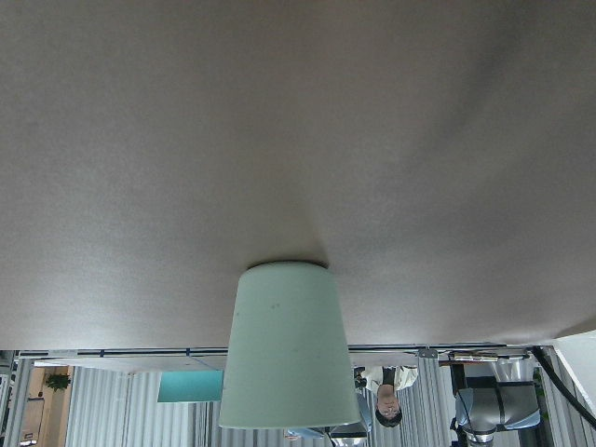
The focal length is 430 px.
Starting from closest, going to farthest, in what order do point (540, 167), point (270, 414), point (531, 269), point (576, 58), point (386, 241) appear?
point (576, 58)
point (540, 167)
point (270, 414)
point (386, 241)
point (531, 269)

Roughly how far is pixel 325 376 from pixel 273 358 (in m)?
0.03

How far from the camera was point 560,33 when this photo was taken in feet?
0.30

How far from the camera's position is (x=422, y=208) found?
0.582ft

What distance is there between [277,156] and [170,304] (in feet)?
0.84

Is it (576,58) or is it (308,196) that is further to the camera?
(308,196)

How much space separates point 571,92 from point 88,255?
0.712ft

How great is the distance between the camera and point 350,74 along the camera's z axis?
101mm

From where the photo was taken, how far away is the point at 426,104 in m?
0.11

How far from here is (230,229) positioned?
194 millimetres

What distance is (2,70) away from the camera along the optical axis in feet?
0.31

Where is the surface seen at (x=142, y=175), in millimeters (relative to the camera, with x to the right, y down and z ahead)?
(-52, -17, 143)

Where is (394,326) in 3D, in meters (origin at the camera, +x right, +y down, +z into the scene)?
(0.115, 0.121, 0.522)

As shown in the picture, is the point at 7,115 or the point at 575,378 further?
the point at 575,378

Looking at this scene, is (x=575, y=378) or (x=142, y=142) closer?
(x=142, y=142)

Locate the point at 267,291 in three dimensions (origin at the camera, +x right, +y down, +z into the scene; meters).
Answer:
(-0.016, 0.035, 0.229)

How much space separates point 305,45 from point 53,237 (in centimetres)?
16.2

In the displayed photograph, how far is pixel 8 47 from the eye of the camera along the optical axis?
9.0 centimetres

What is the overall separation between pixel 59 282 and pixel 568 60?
0.29 meters

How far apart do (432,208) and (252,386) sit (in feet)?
0.38

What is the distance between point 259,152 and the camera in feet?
0.43

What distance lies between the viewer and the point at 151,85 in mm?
102

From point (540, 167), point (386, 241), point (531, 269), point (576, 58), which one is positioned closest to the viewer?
point (576, 58)
